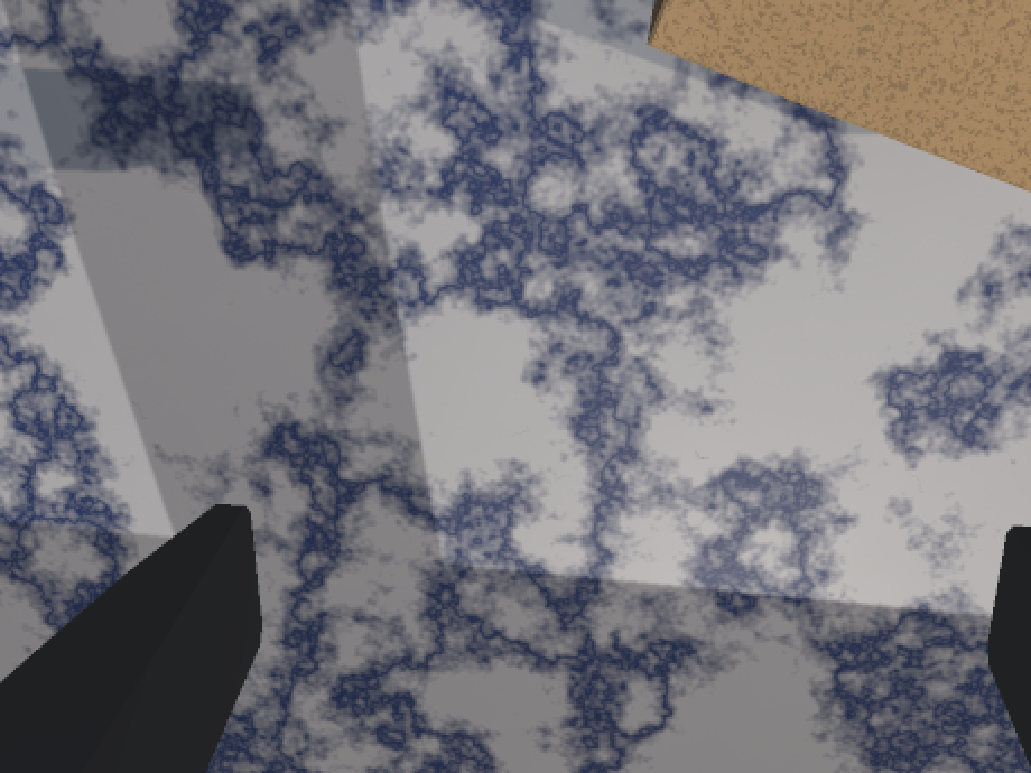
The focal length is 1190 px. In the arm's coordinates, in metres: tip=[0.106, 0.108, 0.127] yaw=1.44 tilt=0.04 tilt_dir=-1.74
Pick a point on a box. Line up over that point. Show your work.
Box: at (877, 30)
Spot straight below the gripper: (660, 110)
Error right in the image ≈ 0.044 m
Error up in the image ≈ 0.031 m
Image right, in the arm's axes = (cos(yaw), sin(yaw)) = (cos(1.44), sin(1.44)) = (0.130, 0.991)
Image up, in the arm's axes = (-sin(yaw), cos(yaw)) = (-0.991, 0.130)
Move = error right × image right + error up × image up = 0.044 × (0.130, 0.991) + 0.031 × (-0.991, 0.130) = (-0.025, 0.048) m
Target = tip + move = (0.106, 0.108) + (-0.025, 0.048) = (0.081, 0.156) m
Length of the move = √((-0.025)² + 0.048²) = 0.054 m
Lined up already (within 0.02 m)? 0.054 ≥ 0.02, so no
